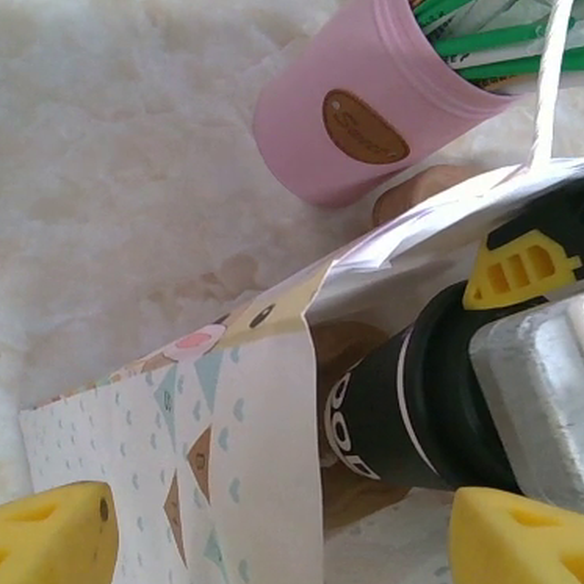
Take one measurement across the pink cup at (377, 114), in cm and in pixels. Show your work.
True size ≈ 9.4 cm
Edges: (319, 32), (413, 164)
Apparent size = sqrt((413 - 319)^2 + (164 - 32)^2) = 162 px
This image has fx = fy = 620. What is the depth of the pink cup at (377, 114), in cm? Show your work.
Distance from the camera = focal length * true size / apparent size = 620 * 9.4 / 162 = 36.0 cm
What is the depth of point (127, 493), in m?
0.165
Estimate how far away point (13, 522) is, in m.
0.077
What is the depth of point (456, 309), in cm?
23.5
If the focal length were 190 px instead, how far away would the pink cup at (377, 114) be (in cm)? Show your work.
Distance from the camera = focal length * true size / apparent size = 190 * 9.4 / 162 = 11.0 cm
